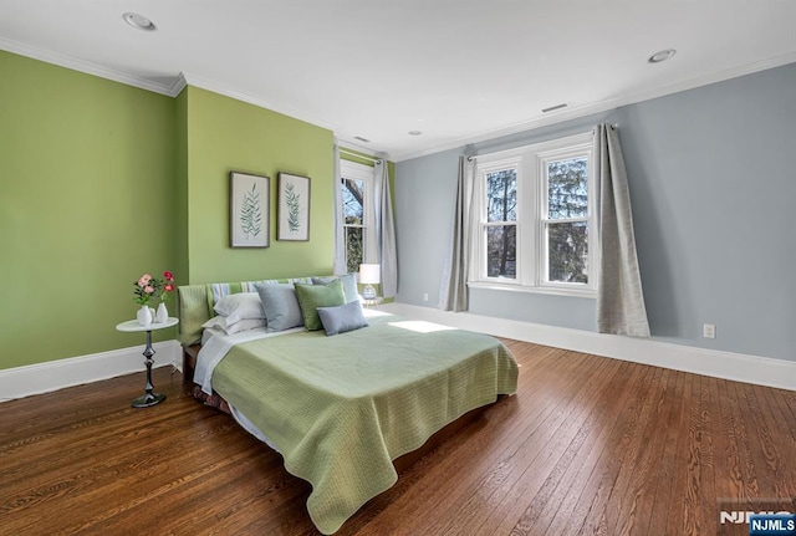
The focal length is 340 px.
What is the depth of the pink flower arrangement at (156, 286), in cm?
262.3
